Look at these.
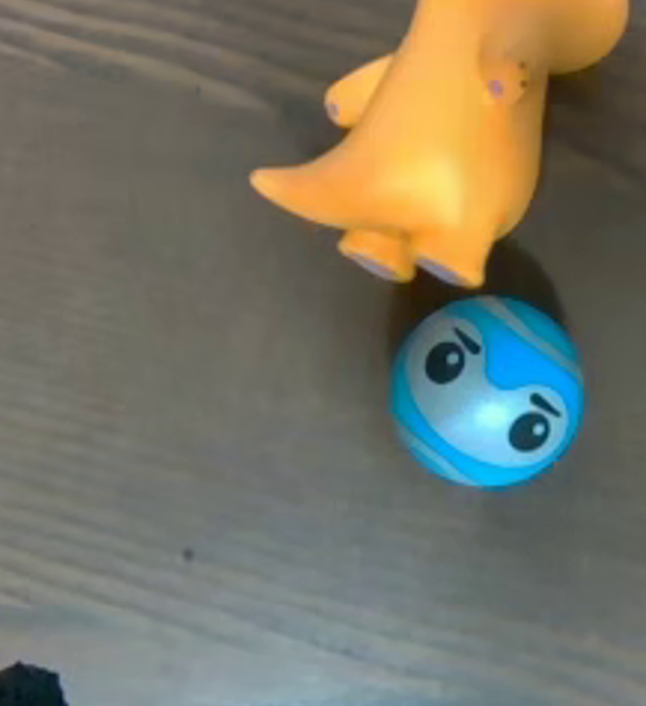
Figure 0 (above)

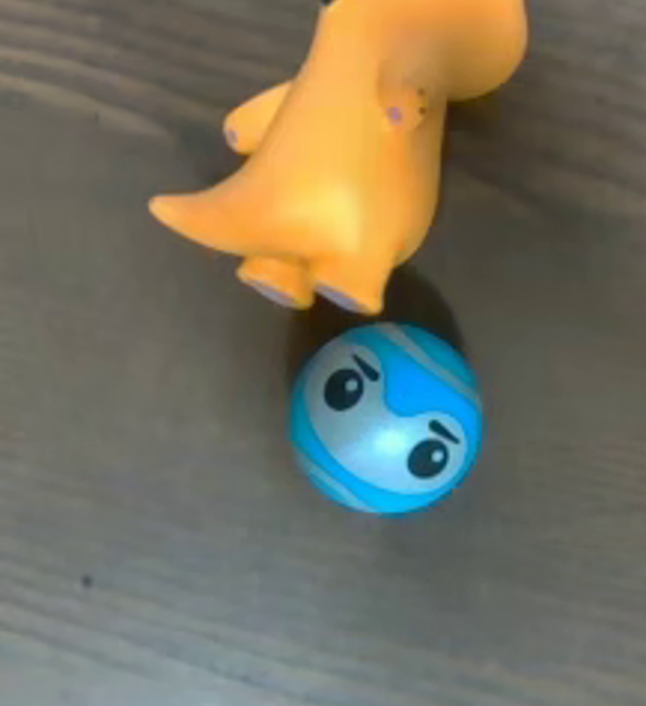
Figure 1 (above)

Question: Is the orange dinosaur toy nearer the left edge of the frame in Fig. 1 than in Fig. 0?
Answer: yes

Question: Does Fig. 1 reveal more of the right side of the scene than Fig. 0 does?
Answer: yes

